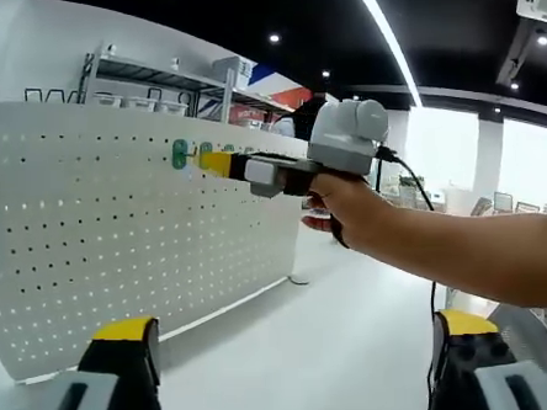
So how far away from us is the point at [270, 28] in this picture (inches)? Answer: Approximately 123.5 in
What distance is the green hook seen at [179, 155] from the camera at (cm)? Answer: Approximately 36.7 cm
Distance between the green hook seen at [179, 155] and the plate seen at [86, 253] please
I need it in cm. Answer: Approximately 19.6 cm
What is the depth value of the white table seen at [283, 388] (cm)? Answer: Approximately 31.6 cm
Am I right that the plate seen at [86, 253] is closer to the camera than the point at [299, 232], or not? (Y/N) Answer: Y
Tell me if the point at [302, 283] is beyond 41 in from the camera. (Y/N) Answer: N
